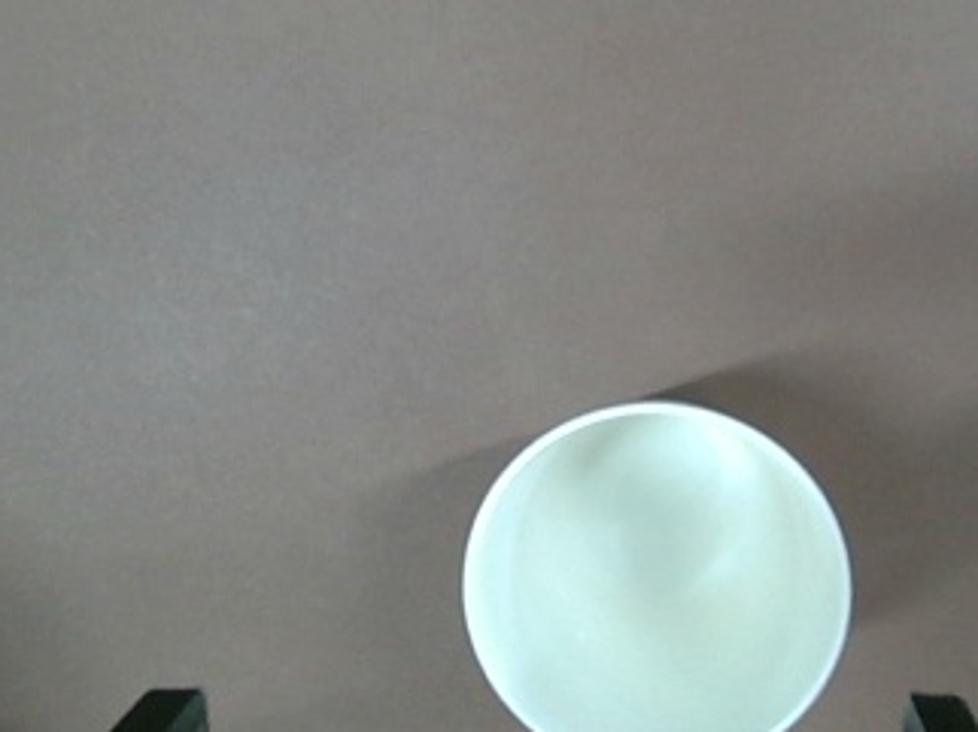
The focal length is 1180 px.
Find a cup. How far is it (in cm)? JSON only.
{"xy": [657, 560], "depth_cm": 31.1}
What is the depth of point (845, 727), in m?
0.316
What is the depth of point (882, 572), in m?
0.313
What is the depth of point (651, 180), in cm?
31.0
